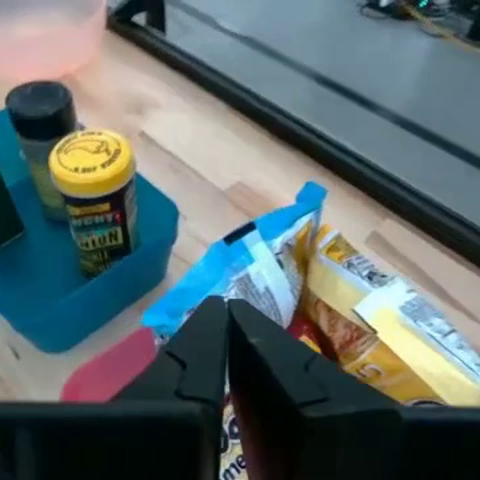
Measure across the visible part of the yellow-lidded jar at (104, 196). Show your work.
Physical span ≈ 4.3 cm
Opposite edges: (66, 209), (135, 187)
Span in pixels = √((135 − 66)² + (209 − 187)²) = 72 px
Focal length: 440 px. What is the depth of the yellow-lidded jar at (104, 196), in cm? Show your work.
Distance from the camera = focal length × physical span / span in pixels = 440 × 4.3 / 72 = 26.3 cm
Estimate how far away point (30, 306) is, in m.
0.315
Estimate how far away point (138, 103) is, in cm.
46.5
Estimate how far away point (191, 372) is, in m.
0.067
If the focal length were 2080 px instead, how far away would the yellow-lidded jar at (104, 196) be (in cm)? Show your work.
Distance from the camera = focal length × physical span / span in pixels = 2080 × 4.3 / 72 = 124.2 cm
